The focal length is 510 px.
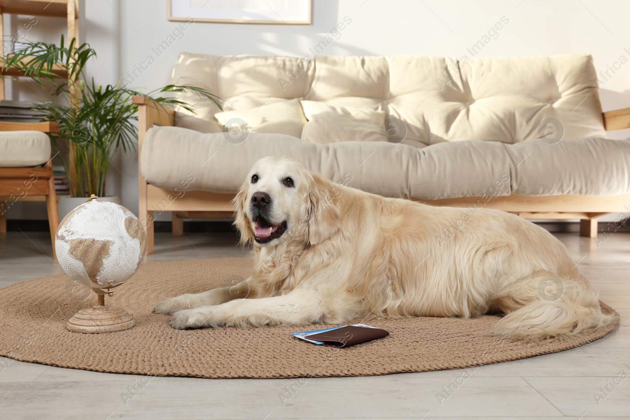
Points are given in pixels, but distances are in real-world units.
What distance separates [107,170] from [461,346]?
3.47 metres

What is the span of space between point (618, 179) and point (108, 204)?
2795 mm

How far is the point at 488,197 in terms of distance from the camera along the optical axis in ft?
9.74

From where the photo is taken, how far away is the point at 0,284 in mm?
2168

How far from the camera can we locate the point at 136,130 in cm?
422

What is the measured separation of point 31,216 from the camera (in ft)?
14.2

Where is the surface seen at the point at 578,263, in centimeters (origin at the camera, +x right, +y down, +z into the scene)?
(150, 31, 288)

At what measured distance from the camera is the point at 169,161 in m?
2.76

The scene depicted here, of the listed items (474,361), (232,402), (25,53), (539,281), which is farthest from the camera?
(25,53)

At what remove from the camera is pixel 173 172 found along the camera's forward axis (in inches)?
109

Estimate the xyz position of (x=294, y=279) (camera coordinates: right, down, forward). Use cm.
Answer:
(-7, 24, 173)

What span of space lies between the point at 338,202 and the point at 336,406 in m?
0.87

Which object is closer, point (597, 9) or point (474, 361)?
point (474, 361)

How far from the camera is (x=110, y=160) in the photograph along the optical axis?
4.26 meters

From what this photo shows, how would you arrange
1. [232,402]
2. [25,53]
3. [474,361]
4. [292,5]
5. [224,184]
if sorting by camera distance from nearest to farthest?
[232,402], [474,361], [224,184], [25,53], [292,5]

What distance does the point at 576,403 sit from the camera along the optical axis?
104cm

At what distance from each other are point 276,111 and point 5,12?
2399mm

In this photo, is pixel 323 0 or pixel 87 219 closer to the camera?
pixel 87 219

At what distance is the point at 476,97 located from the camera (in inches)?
163

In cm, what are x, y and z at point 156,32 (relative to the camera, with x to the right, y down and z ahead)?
(-134, -151, 431)

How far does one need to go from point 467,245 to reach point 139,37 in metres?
3.64

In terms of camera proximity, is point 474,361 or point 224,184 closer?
point 474,361

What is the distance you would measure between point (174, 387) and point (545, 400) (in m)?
0.78
